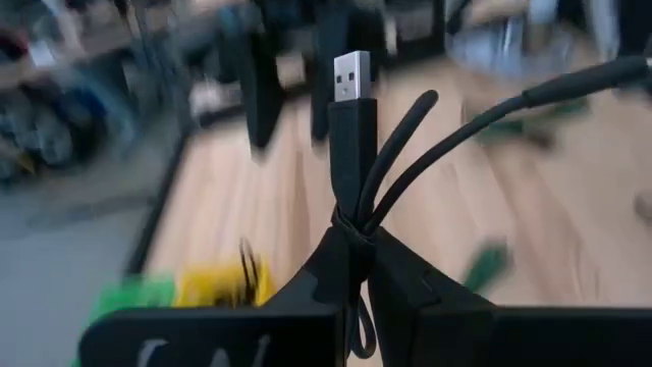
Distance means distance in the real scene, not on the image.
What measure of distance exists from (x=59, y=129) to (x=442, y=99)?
3.018 m

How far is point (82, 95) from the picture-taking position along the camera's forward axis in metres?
2.789

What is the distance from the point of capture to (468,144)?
456mm

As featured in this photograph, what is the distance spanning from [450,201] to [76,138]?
3.146 metres

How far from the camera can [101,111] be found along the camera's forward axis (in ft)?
9.696

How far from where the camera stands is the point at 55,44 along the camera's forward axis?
6.443ft

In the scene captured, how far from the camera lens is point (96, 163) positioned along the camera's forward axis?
2627 millimetres

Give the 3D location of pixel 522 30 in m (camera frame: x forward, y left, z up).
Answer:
(0.484, -0.286, 0.232)

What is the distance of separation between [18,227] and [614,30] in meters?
3.320

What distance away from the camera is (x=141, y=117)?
2.809 metres

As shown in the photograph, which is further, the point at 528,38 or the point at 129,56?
the point at 129,56

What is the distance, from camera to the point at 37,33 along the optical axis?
78.54 inches

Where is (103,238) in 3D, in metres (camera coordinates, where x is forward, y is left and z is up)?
(2.000, 1.378, -0.313)

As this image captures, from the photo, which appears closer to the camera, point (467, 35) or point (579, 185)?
point (579, 185)

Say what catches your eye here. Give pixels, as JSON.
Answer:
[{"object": "black tied USB cable", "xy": [354, 113]}]

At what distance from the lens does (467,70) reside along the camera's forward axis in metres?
0.554

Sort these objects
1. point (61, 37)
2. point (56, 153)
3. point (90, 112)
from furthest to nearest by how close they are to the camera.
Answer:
point (90, 112) > point (56, 153) > point (61, 37)

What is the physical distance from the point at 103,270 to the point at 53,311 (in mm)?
301
